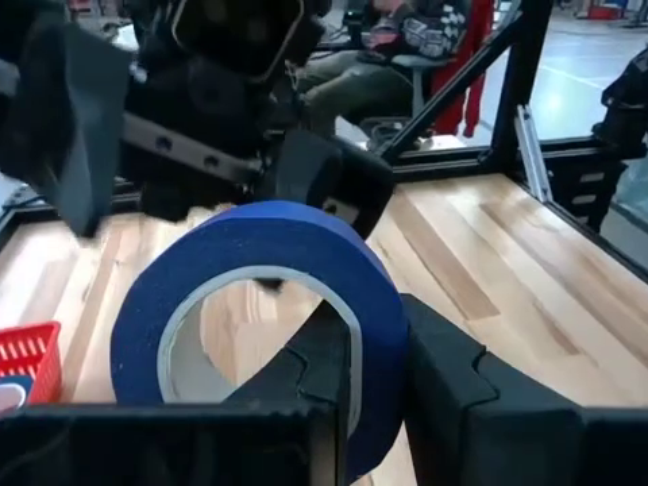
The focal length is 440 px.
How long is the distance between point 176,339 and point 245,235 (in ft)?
0.089

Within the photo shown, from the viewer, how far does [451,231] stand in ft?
1.904

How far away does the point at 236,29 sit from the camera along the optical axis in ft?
0.615

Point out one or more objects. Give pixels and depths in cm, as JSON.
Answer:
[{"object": "blue tape roll", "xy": [261, 317], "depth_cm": 44.2}]

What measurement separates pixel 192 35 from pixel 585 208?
0.841m

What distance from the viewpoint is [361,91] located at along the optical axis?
1.944 metres

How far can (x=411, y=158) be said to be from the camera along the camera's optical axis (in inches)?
29.43

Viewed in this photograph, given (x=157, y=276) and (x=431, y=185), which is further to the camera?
(x=431, y=185)

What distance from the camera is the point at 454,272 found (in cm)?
50.6

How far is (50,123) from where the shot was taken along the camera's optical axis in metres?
0.151

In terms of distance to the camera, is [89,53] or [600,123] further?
[600,123]

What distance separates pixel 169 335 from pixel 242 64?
0.145m

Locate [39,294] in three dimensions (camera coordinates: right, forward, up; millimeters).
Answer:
(-309, 476, -57)

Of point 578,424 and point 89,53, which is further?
point 89,53

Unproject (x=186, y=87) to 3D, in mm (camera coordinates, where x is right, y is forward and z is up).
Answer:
(-57, 184, 65)

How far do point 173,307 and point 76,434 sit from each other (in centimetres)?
5.5

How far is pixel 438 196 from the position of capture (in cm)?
67.1

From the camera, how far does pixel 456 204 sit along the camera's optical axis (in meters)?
0.649
